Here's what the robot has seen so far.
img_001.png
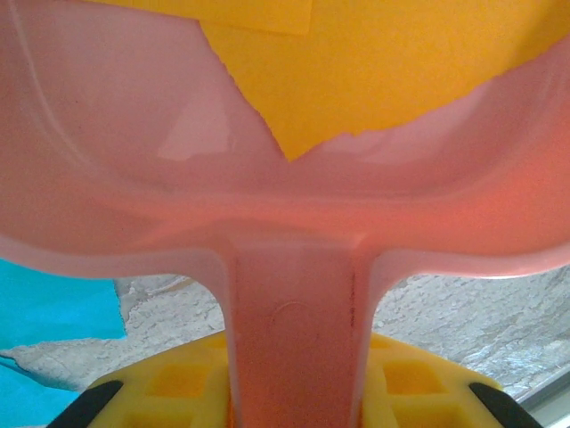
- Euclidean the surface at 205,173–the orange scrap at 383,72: 5 centimeters.
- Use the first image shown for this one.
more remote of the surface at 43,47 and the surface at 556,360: The surface at 556,360.
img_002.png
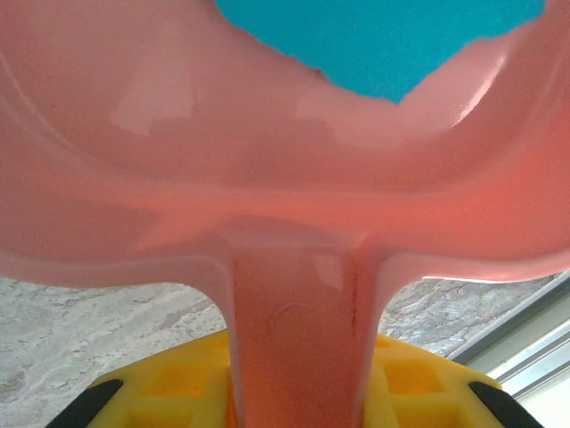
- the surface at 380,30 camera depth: 7 centimeters.
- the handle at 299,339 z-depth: 6 centimeters.
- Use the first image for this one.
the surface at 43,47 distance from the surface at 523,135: 11 centimeters.
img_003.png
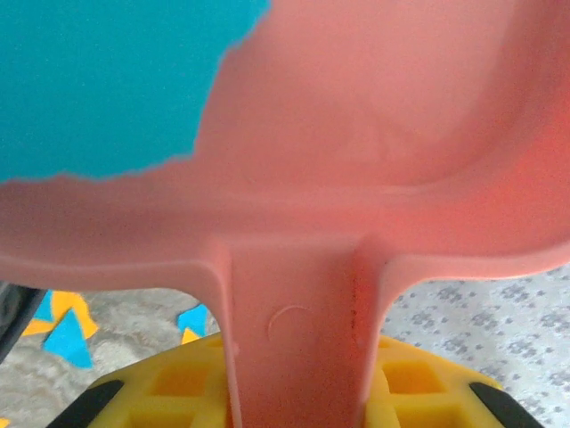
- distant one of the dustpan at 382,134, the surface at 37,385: The surface at 37,385.
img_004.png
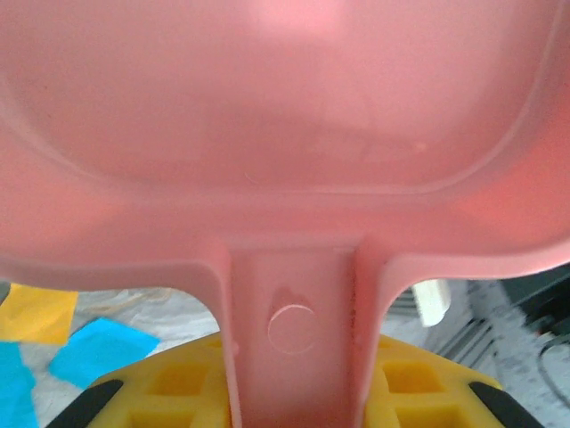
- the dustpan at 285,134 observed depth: 8 centimeters.
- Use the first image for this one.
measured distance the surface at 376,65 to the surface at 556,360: 17 centimeters.
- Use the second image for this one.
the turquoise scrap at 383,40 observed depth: 7 centimeters.
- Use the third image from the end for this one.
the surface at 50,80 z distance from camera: 7 centimeters.
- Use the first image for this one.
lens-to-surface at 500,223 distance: 7 centimeters.
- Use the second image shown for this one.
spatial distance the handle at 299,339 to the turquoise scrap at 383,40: 6 centimeters.
